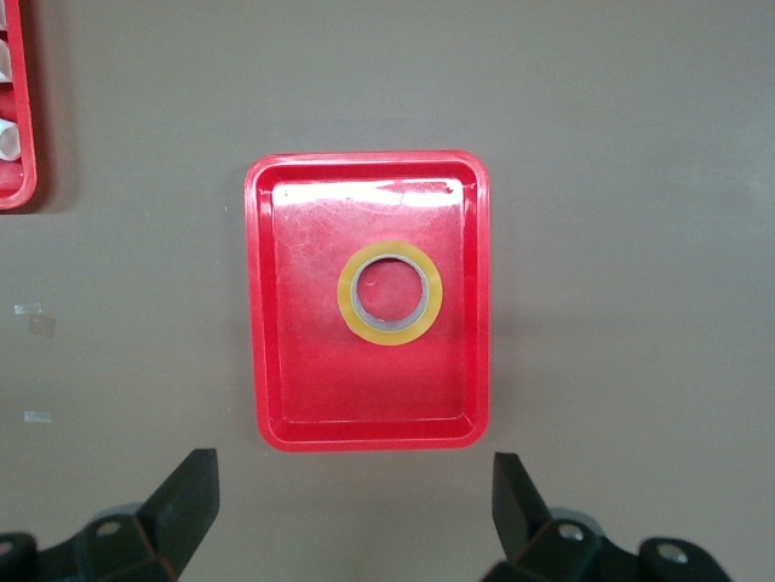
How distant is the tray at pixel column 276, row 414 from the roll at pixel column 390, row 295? 19 cm
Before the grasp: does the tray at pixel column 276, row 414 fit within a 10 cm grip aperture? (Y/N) N
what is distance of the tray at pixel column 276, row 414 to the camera 54 cm
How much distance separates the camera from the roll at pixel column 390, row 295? 55 cm
